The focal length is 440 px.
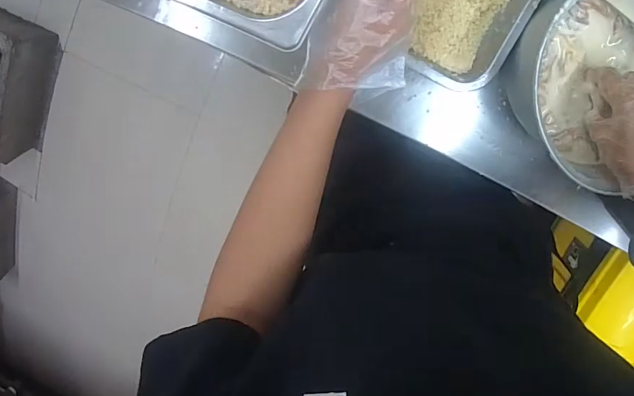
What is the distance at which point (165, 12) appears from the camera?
46.8 centimetres

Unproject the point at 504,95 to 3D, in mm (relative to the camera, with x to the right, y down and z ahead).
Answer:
(217, -124, 479)

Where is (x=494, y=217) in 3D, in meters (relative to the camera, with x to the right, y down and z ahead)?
(0.199, 0.021, 0.469)

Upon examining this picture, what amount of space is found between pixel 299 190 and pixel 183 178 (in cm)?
128.6

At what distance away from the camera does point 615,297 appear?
94.6 cm

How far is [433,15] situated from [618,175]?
0.263m

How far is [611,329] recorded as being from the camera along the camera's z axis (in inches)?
37.79

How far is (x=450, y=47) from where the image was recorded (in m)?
0.452

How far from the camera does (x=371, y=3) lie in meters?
0.347

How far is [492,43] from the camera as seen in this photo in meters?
0.443

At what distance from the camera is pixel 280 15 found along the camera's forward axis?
1.236 ft

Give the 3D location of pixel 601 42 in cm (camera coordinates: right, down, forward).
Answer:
(30.5, -18.0, 39.5)

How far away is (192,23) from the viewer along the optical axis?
0.473 meters

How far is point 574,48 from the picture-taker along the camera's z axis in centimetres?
39.9
